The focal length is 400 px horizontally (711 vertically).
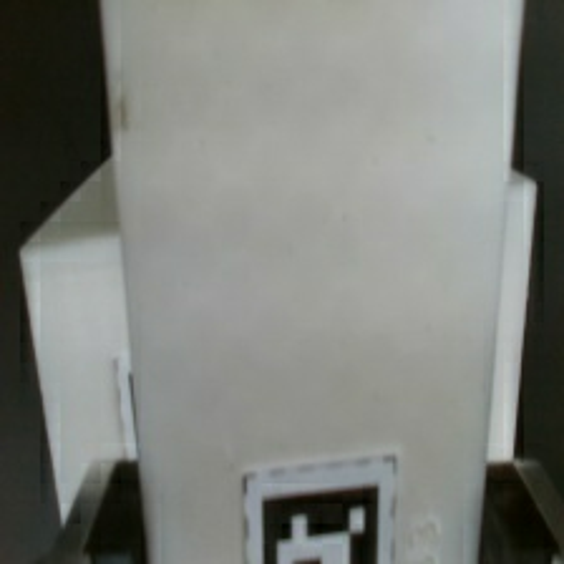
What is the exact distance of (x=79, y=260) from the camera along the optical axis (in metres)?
0.097
